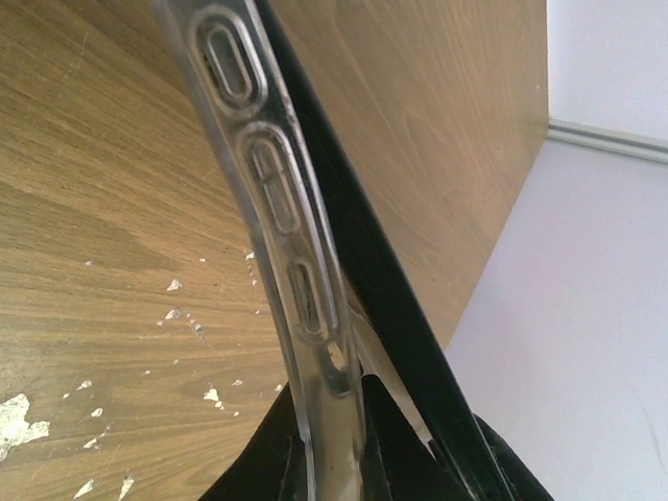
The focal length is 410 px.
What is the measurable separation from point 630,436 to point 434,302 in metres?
0.37

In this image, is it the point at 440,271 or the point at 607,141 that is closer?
the point at 440,271

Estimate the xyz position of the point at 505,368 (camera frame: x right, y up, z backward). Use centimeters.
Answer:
(29.1, -19.1, -68.3)

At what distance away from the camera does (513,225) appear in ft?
2.37

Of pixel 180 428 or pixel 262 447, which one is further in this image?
pixel 180 428

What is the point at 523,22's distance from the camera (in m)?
0.40

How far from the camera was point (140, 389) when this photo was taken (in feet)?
0.62

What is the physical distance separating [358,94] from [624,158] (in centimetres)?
63.4

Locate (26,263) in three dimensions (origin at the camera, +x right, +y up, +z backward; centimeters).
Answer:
(-10.0, -0.3, -13.2)

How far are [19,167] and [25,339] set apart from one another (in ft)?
0.20

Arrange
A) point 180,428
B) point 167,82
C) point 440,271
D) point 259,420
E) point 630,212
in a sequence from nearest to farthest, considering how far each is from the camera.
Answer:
point 167,82 < point 180,428 < point 259,420 < point 440,271 < point 630,212

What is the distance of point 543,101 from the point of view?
1.874 ft

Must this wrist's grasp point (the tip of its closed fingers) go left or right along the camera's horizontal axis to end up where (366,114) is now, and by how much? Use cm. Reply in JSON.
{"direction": "right", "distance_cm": 2.0}

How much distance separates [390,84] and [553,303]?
557 mm

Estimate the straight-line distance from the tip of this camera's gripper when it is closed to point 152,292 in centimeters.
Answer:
11.3

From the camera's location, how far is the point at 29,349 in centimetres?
14.3

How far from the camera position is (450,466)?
6.9 cm

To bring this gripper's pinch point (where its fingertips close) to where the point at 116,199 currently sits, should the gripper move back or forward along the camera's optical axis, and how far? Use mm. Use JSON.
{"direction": "forward", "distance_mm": 52}

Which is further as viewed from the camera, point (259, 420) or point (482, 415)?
point (482, 415)

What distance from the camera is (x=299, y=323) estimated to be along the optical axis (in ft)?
0.23

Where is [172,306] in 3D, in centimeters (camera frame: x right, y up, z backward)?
(-7.3, -2.4, -18.7)

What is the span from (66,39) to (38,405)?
0.13m

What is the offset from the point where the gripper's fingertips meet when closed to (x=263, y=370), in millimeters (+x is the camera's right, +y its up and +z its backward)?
(-46, -41, -171)

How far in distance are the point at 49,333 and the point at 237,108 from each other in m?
0.13

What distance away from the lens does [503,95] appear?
1.419 ft

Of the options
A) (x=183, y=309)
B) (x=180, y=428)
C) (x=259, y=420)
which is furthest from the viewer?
(x=259, y=420)

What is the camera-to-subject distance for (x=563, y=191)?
696 mm
